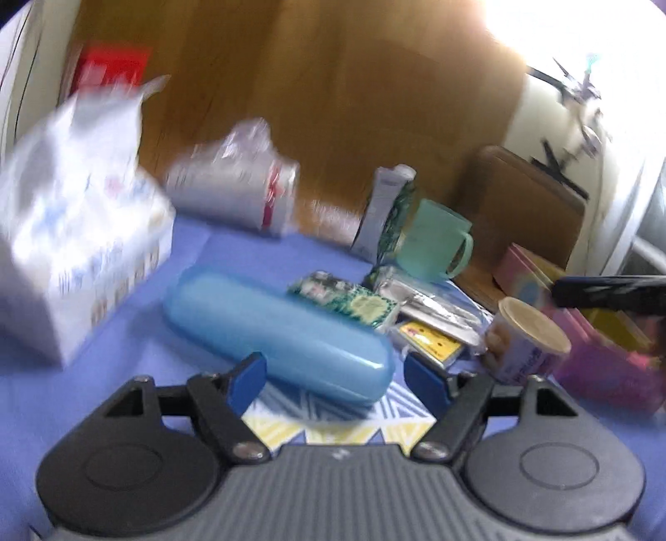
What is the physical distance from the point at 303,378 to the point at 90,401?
116 mm

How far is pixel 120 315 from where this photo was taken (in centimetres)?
15.8

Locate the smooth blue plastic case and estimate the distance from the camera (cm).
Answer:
[277, 329], 16.6 cm

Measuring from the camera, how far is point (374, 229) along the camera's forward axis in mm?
383

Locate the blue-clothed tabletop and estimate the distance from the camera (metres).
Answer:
(233, 249), 0.292 metres

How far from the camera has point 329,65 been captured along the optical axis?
0.35 metres

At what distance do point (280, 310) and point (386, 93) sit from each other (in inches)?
14.49

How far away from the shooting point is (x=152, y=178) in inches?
15.30

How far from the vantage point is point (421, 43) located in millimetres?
342

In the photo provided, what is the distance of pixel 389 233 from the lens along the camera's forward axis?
381 mm

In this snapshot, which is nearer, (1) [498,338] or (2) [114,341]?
(2) [114,341]

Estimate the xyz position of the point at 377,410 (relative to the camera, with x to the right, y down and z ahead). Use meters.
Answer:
(0.021, 0.078, 0.171)

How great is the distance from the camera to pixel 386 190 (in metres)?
0.37

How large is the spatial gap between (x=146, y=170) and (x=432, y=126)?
0.45 metres

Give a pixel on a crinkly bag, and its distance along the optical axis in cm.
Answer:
(237, 183), 32.0 cm

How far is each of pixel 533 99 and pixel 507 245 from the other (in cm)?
28.3

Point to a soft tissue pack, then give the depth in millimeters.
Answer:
[79,245], 119 millimeters

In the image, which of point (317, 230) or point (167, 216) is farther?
point (317, 230)

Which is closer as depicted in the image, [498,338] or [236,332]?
[236,332]

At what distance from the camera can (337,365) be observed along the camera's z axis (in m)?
0.16

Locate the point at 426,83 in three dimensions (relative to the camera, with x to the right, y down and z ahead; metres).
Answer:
(0.127, -0.296, 0.378)
